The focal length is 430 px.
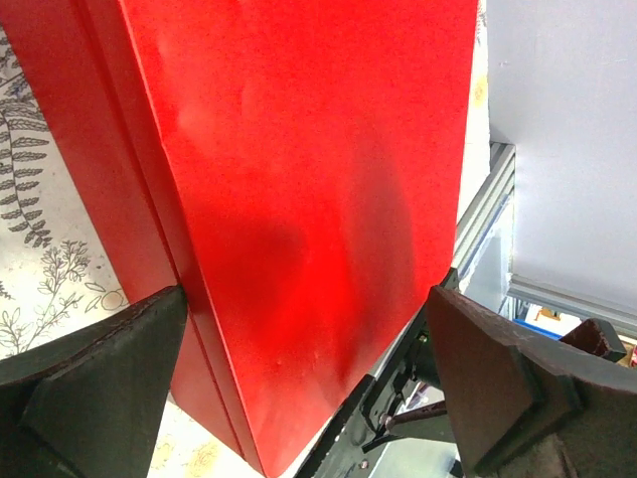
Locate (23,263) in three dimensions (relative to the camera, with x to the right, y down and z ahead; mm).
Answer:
(-108, 9, 156)

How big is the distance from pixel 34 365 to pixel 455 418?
104mm

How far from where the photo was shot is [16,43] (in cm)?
13.5

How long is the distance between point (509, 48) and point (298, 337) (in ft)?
1.589

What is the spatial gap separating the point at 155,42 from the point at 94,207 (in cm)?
8.3

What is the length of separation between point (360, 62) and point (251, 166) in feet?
0.211

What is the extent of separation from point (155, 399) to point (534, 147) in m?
0.605

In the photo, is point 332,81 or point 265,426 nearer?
point 332,81

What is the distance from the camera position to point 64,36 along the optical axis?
0.113 m

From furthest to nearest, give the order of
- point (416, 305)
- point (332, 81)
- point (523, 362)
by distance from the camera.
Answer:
1. point (416, 305)
2. point (332, 81)
3. point (523, 362)

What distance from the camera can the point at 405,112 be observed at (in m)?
0.200

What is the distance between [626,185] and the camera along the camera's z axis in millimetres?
556

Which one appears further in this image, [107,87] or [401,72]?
[401,72]

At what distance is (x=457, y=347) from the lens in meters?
0.120

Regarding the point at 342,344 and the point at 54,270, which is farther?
the point at 342,344

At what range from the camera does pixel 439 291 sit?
5.46 inches

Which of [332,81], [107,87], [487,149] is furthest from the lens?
[487,149]

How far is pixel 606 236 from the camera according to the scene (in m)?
0.628

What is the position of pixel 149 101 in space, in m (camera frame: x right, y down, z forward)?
(-0.041, -0.034, 0.105)

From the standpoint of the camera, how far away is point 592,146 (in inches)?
21.36

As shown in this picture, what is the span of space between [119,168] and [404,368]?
388mm

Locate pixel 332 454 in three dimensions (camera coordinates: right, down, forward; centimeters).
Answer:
(1.3, 19.8, 39.4)

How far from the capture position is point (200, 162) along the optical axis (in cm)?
12.2
